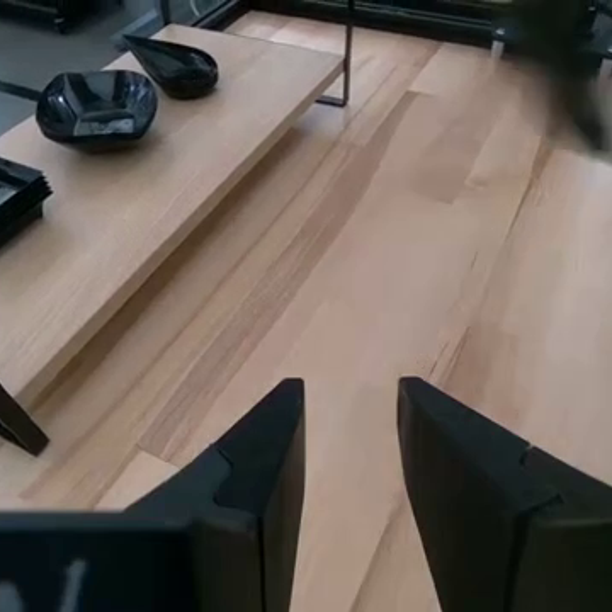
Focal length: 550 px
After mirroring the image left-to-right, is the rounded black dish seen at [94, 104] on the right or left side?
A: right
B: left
A
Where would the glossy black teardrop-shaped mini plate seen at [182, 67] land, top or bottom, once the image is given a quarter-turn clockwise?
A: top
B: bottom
A
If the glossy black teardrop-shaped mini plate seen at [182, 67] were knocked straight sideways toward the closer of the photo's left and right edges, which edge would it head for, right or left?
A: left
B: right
A
